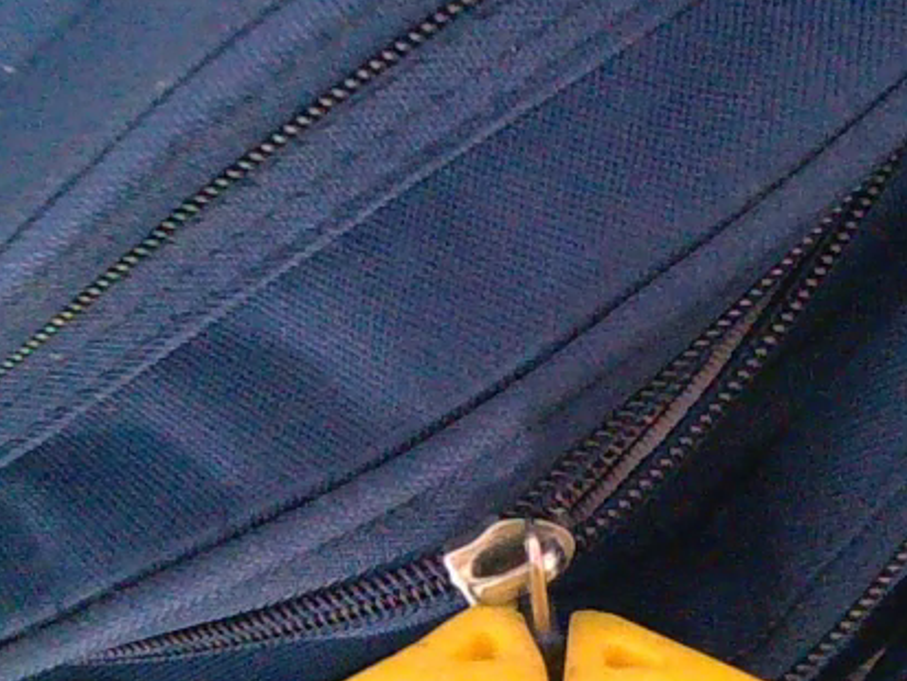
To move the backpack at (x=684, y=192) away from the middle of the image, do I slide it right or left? right
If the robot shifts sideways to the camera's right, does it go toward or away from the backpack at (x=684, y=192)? toward
